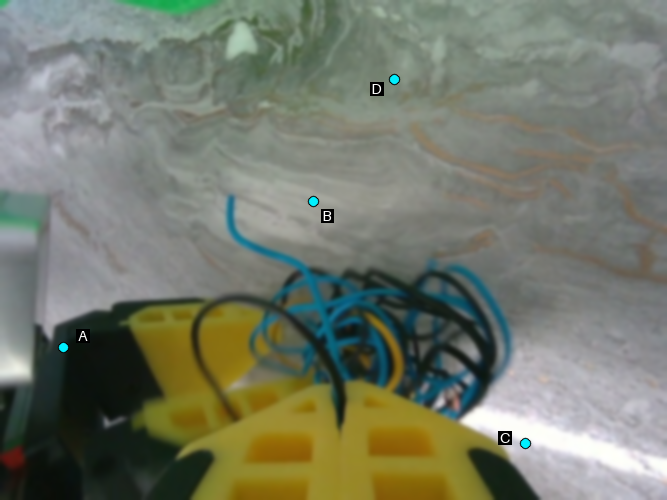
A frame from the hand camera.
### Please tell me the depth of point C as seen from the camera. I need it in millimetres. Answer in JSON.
{"estimate_mm": 138}

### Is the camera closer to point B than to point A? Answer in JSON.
{"estimate": false}

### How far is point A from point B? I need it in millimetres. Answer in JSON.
{"estimate_mm": 111}

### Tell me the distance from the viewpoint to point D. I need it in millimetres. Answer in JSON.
{"estimate_mm": 157}

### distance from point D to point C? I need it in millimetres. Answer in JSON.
{"estimate_mm": 140}

